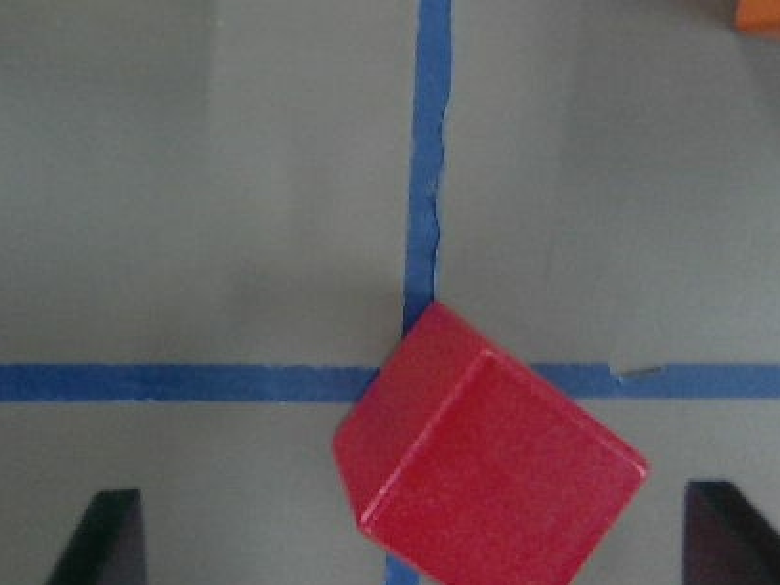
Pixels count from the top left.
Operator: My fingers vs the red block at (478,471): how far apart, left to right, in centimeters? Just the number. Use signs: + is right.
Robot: 2.1
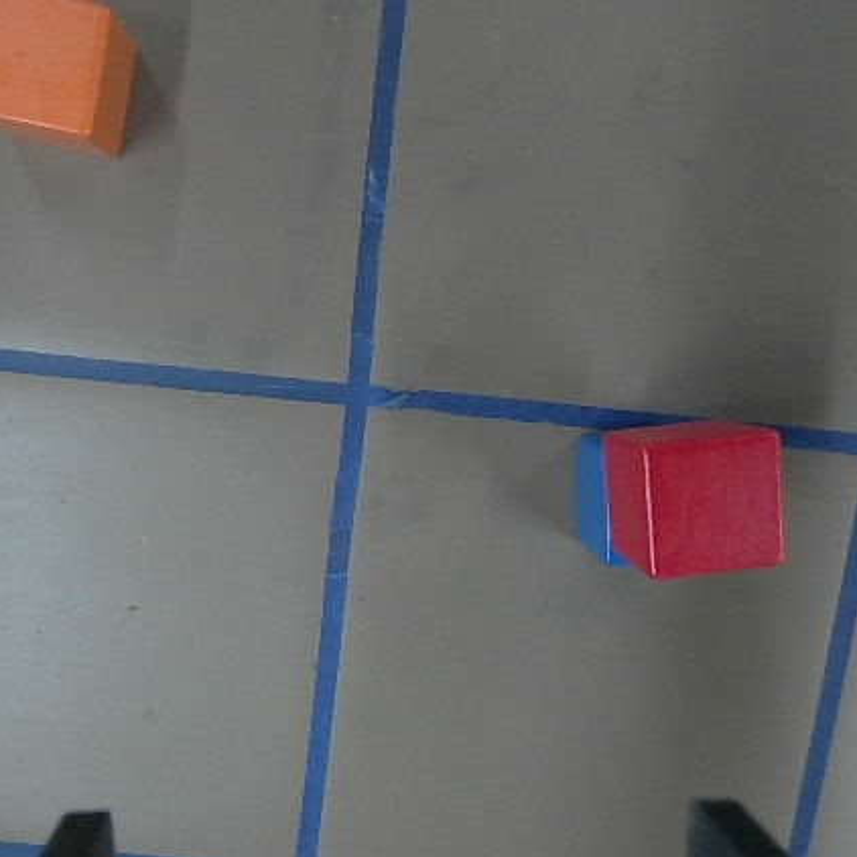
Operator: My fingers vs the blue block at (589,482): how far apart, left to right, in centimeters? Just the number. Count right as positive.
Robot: 10.1
